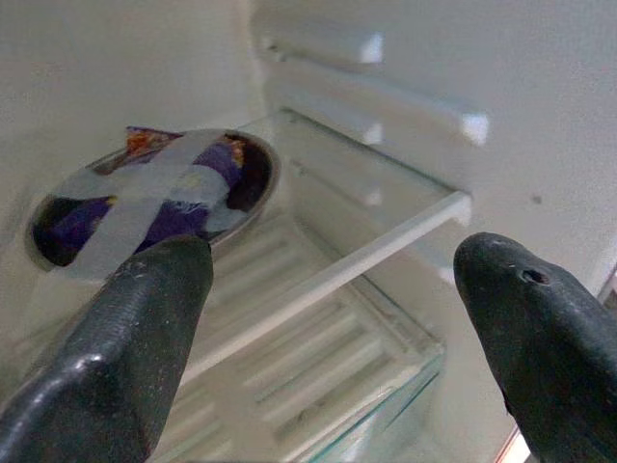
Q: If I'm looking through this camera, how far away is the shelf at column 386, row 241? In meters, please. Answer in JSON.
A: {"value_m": 0.224}
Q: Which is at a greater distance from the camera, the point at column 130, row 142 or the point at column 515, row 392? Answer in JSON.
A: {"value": "point at column 130, row 142"}
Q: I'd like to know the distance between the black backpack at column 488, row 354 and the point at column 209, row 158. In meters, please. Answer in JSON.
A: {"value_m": null}
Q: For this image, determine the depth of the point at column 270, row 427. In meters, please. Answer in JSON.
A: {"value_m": 0.315}
